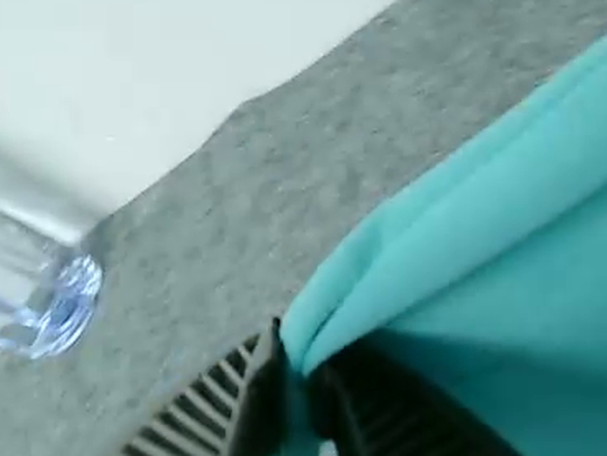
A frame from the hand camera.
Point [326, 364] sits 12.2 cm from the camera.
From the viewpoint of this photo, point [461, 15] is 31.9 cm away.
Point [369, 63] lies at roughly 33.9 cm from the camera.
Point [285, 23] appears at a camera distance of 37.8 cm.
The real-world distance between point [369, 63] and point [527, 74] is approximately 8.1 cm.
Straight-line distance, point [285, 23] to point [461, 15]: 9.8 cm.
